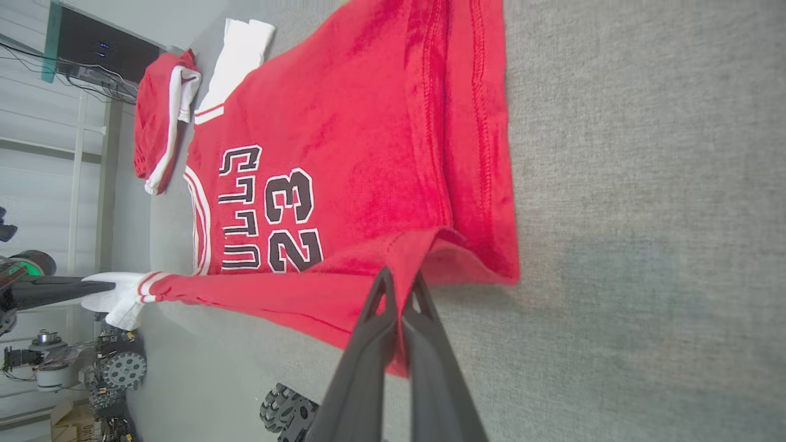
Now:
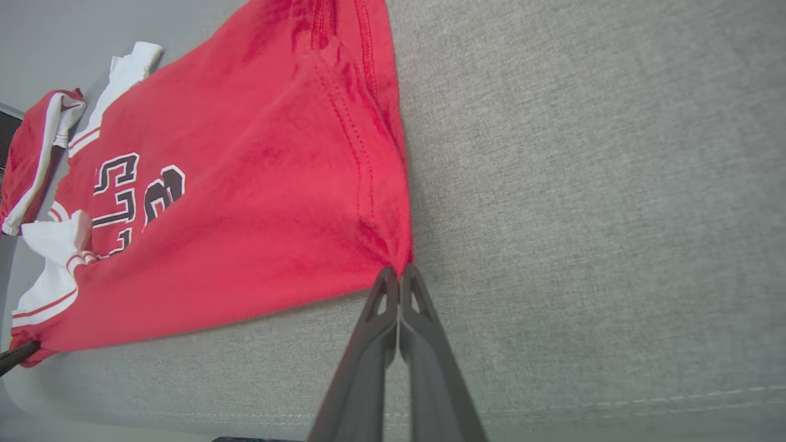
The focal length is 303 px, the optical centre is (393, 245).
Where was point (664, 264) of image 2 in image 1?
out of view
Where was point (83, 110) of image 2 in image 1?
[200, 81]
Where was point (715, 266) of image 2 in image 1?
out of view
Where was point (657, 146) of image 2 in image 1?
out of view
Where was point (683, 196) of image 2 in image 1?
out of view
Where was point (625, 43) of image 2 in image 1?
out of view
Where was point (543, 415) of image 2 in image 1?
out of view
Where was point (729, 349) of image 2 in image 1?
out of view
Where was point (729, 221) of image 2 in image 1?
out of view
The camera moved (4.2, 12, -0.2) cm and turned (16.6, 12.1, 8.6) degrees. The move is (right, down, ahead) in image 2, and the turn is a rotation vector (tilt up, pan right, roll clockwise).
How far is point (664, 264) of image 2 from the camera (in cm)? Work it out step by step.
Match in image 1: out of view, so can't triangulate
Estimated depth ~ 9.9 cm
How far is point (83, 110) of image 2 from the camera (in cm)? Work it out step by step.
Match in image 1: (200, 81)
Lens distortion: too large to triangulate
Estimated depth ~ 38.2 cm
